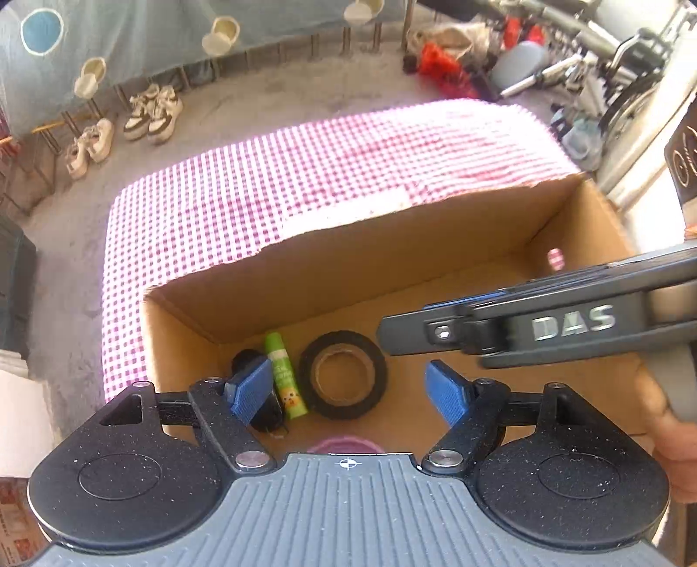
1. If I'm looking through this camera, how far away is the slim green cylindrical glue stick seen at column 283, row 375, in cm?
22.5 cm
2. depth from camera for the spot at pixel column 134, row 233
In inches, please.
11.2 in
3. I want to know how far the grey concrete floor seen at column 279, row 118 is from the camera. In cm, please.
99.3 cm
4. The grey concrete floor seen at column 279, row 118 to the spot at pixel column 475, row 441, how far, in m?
1.142 m
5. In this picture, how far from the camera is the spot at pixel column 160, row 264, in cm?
27.1 cm
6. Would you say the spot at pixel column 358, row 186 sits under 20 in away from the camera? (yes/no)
yes
